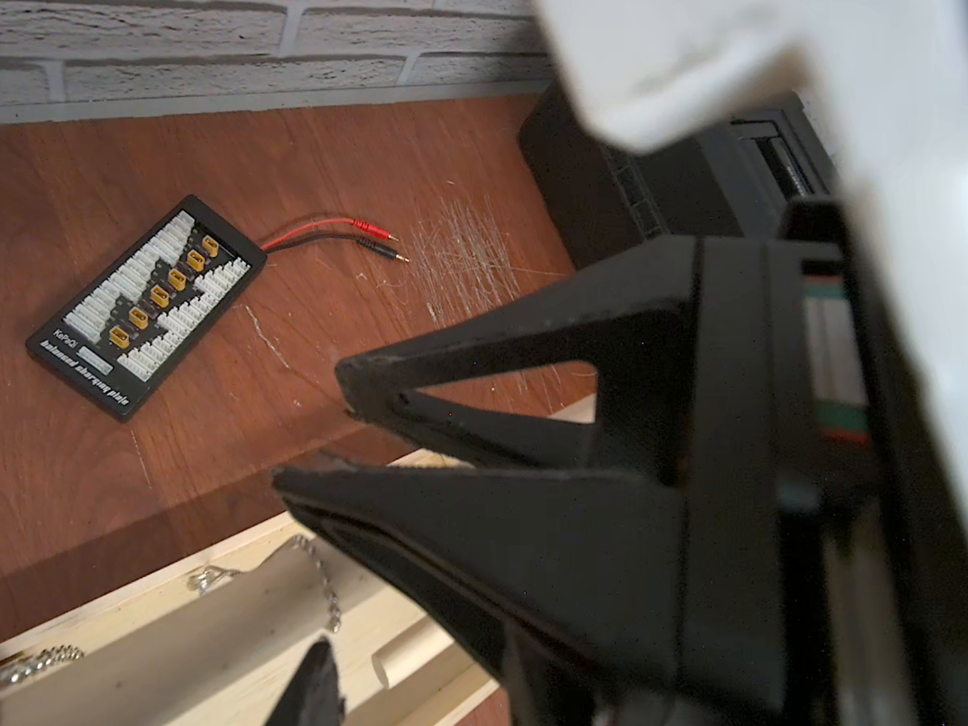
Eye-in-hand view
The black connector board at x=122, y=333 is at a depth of 33.8 centimetres.
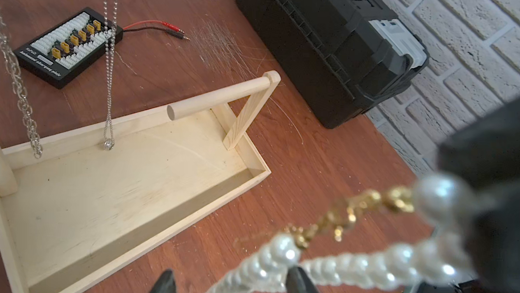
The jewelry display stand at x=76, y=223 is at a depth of 28.5 centimetres.
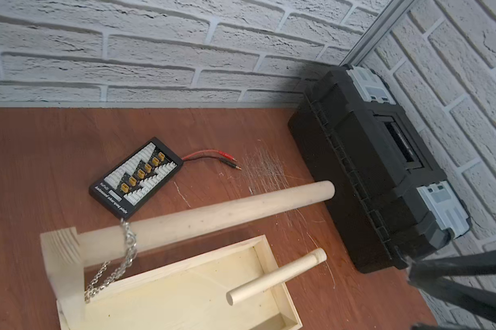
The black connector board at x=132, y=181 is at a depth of 42.4 centimetres.
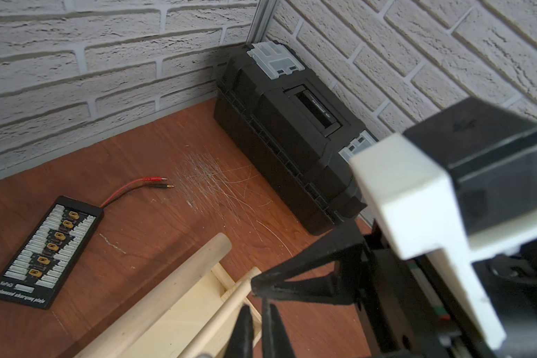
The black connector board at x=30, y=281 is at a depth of 31.5 centimetres.
